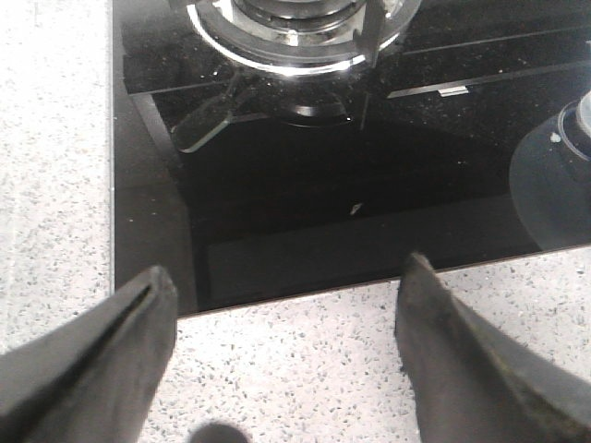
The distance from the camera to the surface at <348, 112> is 311 millimetres.
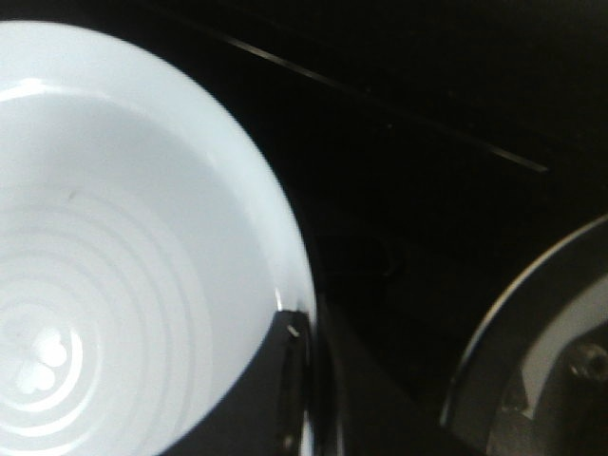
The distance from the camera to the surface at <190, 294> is 132 millimetres.
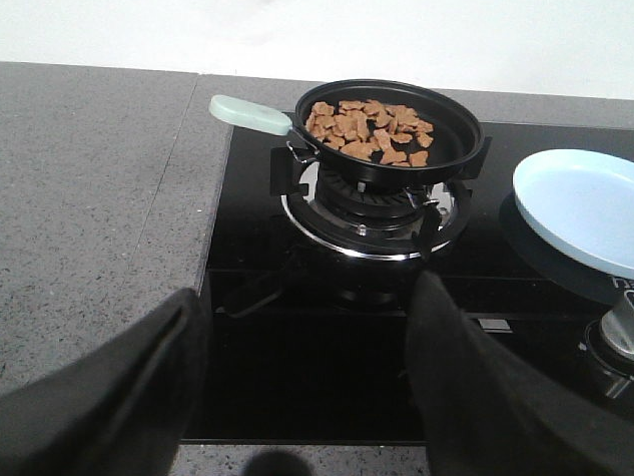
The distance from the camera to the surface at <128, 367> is 81 millimetres.
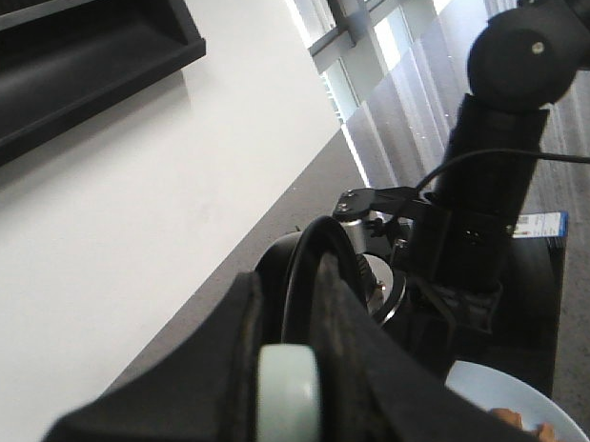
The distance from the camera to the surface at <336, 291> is 112 millimetres.
